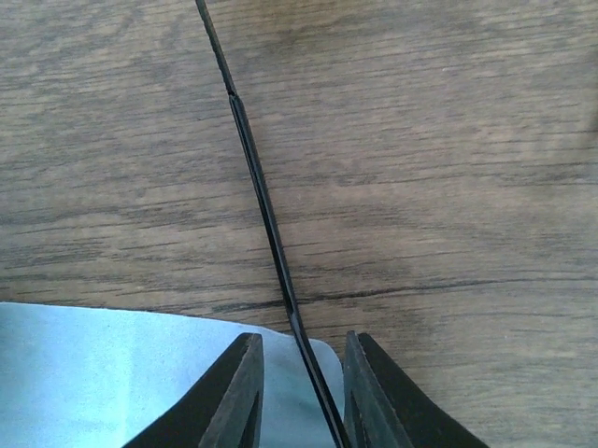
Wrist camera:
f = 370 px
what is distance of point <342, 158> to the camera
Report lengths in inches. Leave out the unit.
4.1
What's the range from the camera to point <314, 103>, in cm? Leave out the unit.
10.8
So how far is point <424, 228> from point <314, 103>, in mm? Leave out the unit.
48
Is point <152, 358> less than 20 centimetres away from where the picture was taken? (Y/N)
Y.
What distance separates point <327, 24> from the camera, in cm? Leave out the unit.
11.0
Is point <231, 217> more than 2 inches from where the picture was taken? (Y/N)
Y.
